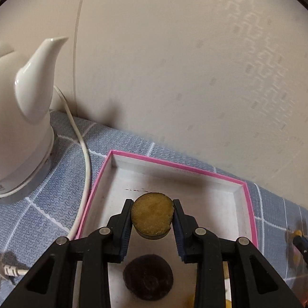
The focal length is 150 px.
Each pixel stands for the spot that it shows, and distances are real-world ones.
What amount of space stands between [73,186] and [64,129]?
106 millimetres

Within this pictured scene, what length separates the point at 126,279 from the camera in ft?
0.277

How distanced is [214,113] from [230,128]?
0.107 ft

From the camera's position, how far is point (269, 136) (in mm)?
168

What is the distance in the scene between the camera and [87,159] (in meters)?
0.172

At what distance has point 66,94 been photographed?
0.695ft

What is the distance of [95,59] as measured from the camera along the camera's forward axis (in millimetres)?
162

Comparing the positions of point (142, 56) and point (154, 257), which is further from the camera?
point (142, 56)

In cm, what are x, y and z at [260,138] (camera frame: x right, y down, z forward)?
(16.1, -2.6, 17.6)

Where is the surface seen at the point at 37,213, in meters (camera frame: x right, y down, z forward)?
(-0.129, 0.063, 0.113)

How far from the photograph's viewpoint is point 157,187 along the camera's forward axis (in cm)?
17.2

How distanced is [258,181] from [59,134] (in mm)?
366

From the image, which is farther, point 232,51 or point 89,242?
point 232,51

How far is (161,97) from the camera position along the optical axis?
18.5 cm

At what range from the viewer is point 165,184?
17.8 centimetres

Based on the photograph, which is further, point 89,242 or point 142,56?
point 142,56

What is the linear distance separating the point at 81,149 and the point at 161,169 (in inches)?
4.41
